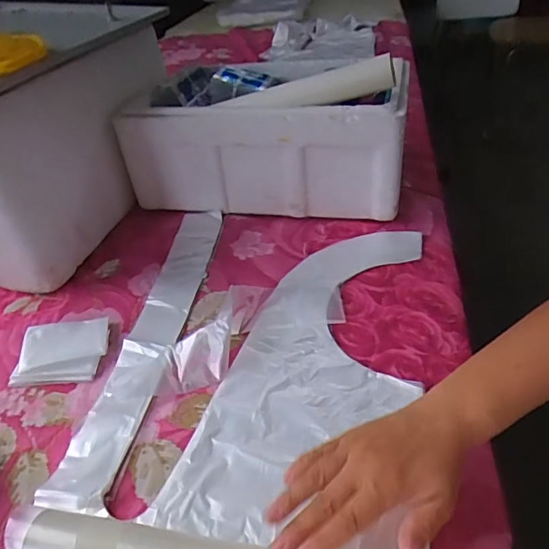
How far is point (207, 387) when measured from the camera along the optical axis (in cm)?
45.5

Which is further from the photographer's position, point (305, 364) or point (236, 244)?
point (236, 244)

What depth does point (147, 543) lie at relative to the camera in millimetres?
319

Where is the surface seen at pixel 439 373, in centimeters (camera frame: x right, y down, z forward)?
(15.9, 9.5, 44.4)

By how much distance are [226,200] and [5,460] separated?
0.41 metres

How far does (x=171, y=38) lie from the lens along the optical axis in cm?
168.5

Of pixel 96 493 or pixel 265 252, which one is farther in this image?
pixel 265 252

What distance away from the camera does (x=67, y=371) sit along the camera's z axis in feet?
1.55

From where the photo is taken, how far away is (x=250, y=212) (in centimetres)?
67.8

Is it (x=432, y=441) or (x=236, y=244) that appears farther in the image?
(x=236, y=244)

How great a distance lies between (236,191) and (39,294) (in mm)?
286

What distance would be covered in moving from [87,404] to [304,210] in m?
0.37

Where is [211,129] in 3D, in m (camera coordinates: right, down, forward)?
(-0.080, -0.185, 0.597)

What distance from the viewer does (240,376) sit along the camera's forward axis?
457 mm

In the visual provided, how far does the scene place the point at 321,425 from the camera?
41.0cm

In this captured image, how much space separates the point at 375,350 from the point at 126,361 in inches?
10.14

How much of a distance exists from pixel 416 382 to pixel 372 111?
1.065 feet

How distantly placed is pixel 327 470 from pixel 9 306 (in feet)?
1.49

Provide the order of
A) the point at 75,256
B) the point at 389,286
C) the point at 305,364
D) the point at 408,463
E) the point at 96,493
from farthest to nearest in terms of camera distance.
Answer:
the point at 75,256, the point at 389,286, the point at 305,364, the point at 96,493, the point at 408,463

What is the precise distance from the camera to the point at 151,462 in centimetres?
39.9

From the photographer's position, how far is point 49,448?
0.42m

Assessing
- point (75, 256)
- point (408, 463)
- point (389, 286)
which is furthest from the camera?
point (75, 256)

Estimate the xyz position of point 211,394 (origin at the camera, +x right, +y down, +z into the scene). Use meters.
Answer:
(-0.060, 0.116, 0.449)
